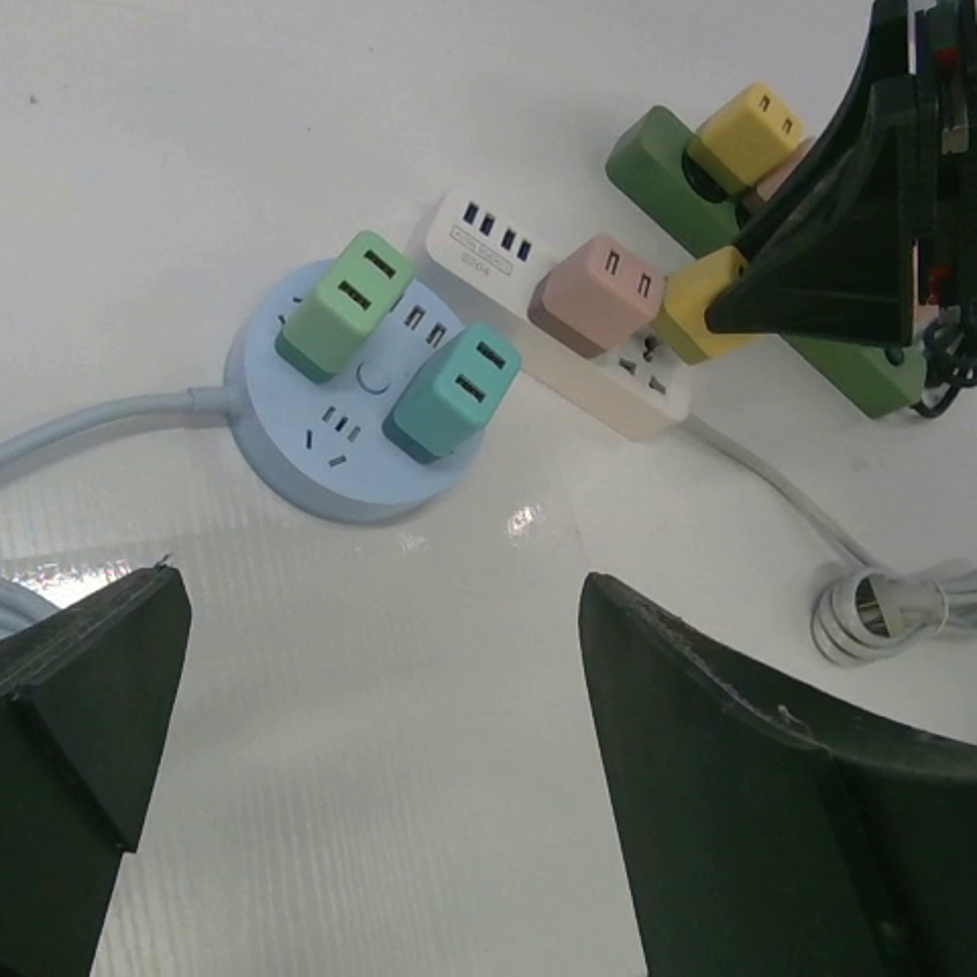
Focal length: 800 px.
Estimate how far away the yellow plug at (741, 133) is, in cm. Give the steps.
Real span ≈ 4.3 cm
Edge pixels: (719, 111), (775, 167)
Span in pixels = √((775 - 719)² + (167 - 111)²) = 79 px
Depth = focal length · real span / span in pixels = 800 · 4.3 / 79 = 43.5 cm
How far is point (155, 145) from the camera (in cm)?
33.9
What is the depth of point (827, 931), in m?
0.06
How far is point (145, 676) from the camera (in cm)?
12.6
